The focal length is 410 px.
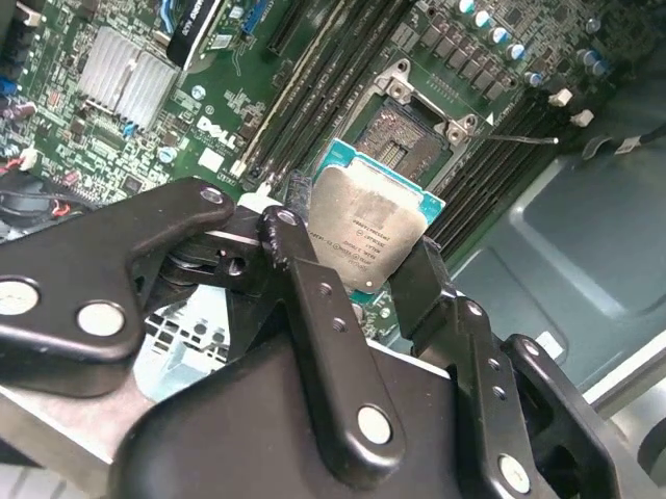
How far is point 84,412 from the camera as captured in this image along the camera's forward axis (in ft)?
0.187

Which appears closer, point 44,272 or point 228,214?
point 44,272

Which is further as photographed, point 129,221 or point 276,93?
point 276,93

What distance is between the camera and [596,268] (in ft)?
0.680

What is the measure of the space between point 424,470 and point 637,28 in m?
0.293

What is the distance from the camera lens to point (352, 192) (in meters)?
0.140

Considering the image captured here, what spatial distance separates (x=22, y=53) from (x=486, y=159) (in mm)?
290

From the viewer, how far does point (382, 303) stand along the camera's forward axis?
1.066ft

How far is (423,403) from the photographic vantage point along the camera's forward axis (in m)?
0.080

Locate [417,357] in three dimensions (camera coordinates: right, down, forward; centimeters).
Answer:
(2.5, 3.2, 11.8)

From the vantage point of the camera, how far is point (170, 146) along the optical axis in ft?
0.864

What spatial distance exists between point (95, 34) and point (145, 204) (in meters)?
0.210

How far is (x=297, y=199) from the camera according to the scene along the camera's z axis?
0.129 m

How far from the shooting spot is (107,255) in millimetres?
71

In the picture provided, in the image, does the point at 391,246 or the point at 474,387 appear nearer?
the point at 474,387

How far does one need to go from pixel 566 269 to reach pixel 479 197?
0.265 ft

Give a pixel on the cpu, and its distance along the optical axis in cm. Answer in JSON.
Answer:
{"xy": [369, 234], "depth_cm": 14.8}

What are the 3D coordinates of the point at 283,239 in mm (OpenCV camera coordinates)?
(-12, -2, 100)
